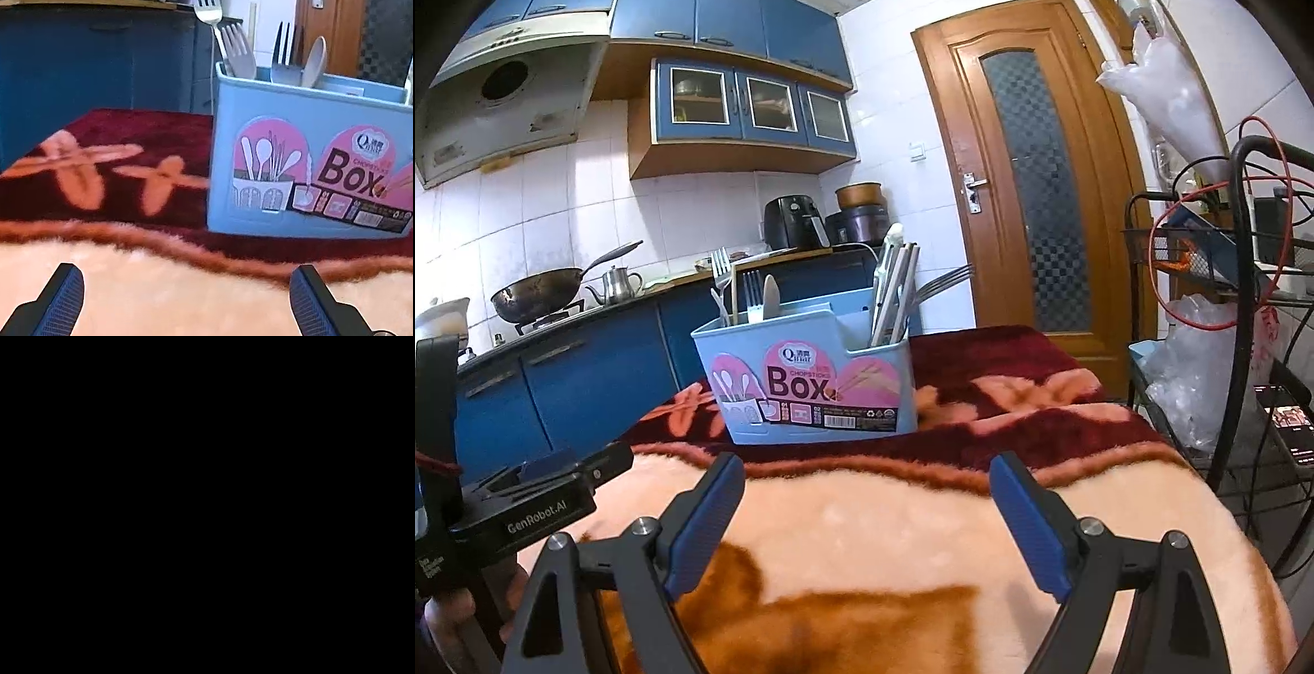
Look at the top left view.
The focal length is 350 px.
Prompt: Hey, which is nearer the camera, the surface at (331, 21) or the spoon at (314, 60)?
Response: the spoon at (314, 60)

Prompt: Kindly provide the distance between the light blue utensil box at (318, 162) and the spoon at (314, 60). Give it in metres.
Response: 0.079 metres

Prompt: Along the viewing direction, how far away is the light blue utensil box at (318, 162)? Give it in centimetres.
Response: 23.5 centimetres

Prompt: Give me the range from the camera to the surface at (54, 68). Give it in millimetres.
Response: 724 millimetres

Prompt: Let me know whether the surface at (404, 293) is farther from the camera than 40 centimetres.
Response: no

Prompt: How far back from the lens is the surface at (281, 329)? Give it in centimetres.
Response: 17.5 centimetres

